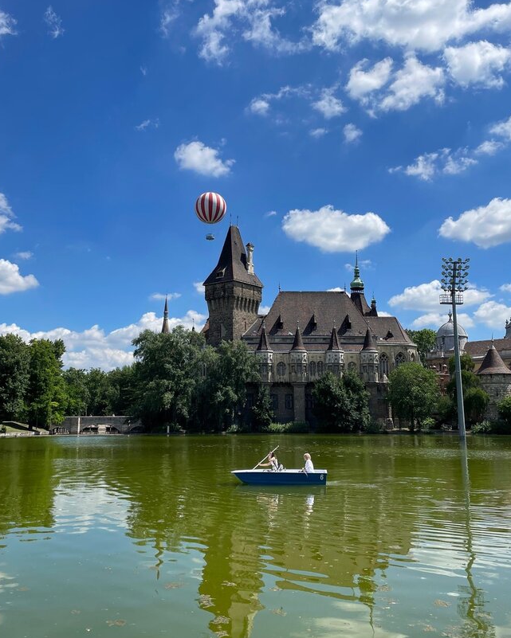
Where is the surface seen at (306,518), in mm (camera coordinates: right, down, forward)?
(1321, 5179, 16200)

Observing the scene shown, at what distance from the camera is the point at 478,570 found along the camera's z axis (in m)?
11.0

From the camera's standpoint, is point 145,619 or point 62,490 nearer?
point 145,619

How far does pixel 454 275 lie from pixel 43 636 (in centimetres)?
5549

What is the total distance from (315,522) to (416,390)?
210 ft

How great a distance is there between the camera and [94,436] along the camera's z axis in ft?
256

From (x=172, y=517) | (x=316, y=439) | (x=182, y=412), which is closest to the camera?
(x=172, y=517)

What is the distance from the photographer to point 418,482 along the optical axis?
24.3 metres

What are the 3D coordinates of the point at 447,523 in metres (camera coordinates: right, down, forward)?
(4.70, 5.02, 15.33)

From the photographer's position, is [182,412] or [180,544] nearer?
[180,544]

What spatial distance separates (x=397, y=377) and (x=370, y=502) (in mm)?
62610

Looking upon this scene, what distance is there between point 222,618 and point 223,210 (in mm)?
36422

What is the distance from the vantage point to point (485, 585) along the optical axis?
33.0ft

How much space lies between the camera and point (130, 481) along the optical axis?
25.3m

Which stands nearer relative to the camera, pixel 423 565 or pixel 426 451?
pixel 423 565

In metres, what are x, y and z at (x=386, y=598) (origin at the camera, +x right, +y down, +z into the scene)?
(1.96, 4.20, 9.44)

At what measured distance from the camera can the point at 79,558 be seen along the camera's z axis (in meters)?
12.1

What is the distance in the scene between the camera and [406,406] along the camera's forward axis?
255 feet

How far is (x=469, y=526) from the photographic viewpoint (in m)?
14.9

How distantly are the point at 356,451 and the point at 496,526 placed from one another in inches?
1154

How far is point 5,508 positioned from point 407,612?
13653 mm

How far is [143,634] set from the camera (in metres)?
8.10

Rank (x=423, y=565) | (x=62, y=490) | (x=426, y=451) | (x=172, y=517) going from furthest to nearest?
(x=426, y=451), (x=62, y=490), (x=172, y=517), (x=423, y=565)
